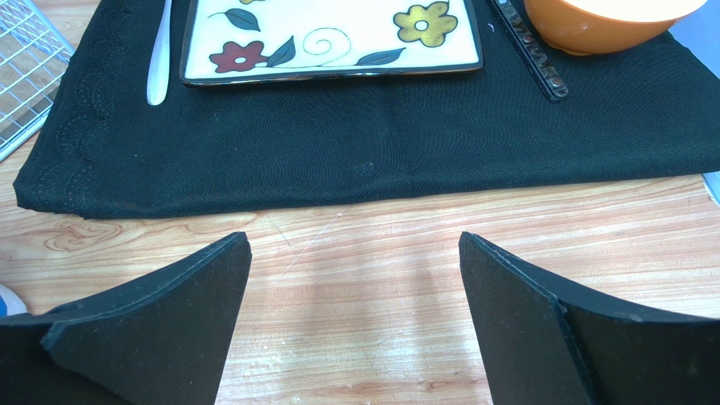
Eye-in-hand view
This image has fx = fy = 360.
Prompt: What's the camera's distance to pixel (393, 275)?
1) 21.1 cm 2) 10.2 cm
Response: 1

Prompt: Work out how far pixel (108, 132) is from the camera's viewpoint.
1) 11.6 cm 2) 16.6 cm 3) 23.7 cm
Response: 3

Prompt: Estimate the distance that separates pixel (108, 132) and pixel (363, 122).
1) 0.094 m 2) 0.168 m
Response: 2

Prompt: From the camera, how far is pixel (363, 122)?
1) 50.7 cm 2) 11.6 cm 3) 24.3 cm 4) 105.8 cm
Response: 3

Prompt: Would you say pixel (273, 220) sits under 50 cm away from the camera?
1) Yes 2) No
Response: 1

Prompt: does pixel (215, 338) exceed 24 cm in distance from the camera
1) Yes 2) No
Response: 2

